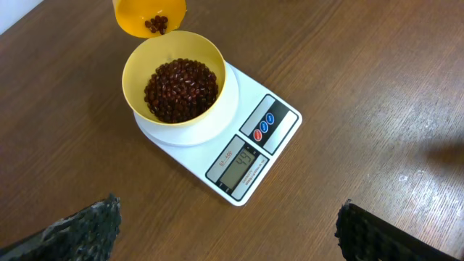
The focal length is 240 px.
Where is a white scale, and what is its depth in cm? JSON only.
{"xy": [228, 148], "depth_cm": 30.8}
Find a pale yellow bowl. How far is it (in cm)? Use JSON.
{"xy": [183, 44], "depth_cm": 29.8}
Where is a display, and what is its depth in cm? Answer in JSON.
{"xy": [243, 159], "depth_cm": 30.6}
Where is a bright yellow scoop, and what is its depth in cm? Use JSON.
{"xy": [134, 11], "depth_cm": 21.6}
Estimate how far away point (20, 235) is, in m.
0.30
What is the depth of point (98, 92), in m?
0.36
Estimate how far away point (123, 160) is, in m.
0.33
